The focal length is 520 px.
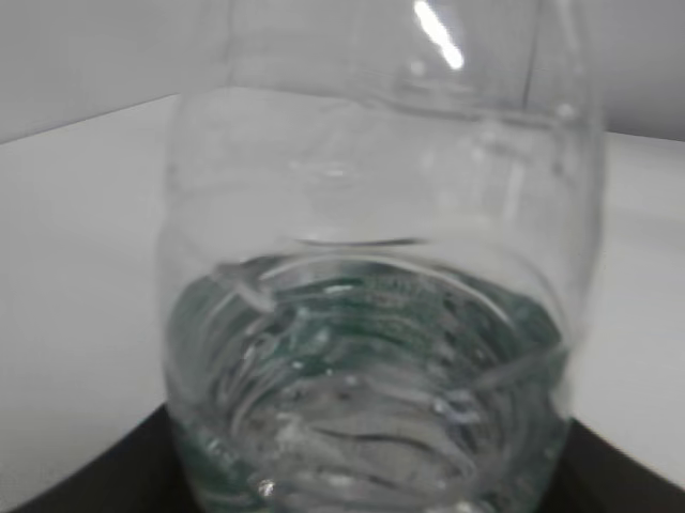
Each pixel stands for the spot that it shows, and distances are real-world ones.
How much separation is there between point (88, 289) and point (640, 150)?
497 mm

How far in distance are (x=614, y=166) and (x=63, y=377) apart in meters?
0.450

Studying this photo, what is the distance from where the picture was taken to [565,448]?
0.080 metres

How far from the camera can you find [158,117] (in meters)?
0.479

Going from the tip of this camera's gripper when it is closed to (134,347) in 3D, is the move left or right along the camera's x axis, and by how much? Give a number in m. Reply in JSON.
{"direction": "left", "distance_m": 0.078}

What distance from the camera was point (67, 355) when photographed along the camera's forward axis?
0.607ft

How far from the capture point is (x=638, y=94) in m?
0.560

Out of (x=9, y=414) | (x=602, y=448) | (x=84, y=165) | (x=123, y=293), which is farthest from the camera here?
(x=84, y=165)

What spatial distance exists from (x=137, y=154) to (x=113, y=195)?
0.261 ft

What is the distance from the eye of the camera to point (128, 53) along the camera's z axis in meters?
0.522

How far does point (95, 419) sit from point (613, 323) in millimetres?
222

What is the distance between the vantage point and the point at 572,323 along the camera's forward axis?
0.253 metres

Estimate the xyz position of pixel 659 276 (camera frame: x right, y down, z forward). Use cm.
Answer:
(17.5, 2.1, 29.4)

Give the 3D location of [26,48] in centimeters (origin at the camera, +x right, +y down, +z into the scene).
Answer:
(-24.9, -15.0, 41.9)

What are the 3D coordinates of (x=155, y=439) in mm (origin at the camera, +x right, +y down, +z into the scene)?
(-30, 32, 84)

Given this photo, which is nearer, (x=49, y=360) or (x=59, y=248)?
(x=49, y=360)

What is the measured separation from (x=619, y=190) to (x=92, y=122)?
1.415 feet

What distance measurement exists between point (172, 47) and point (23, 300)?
0.434 meters

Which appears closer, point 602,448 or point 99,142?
point 602,448

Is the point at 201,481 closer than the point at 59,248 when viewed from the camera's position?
Yes

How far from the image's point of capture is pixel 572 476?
0.073 meters

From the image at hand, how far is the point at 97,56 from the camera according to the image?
487 millimetres

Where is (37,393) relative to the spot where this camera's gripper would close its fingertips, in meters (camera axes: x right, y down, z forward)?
(-0.099, 0.014, 0.048)

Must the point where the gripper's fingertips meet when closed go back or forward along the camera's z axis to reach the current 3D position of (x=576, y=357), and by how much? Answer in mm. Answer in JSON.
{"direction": "forward", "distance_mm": 106}

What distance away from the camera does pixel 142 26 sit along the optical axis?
530mm

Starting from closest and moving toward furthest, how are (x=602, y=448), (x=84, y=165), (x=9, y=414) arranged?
(x=602, y=448) < (x=9, y=414) < (x=84, y=165)

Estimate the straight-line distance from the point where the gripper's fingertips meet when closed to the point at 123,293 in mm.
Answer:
140
